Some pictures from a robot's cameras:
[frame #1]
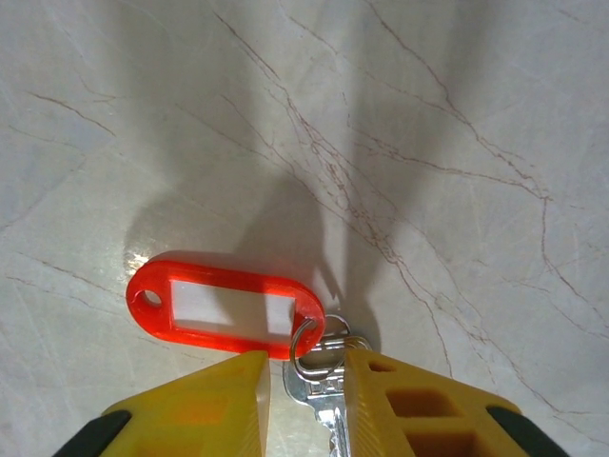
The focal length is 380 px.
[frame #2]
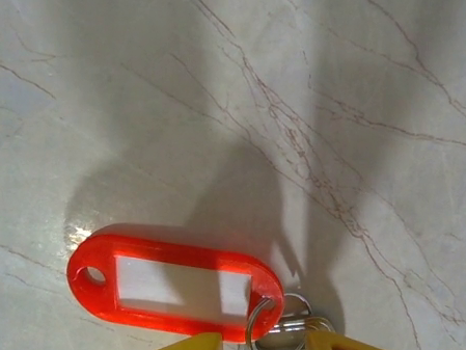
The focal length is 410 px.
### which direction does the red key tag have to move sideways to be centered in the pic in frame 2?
right

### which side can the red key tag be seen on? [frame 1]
left

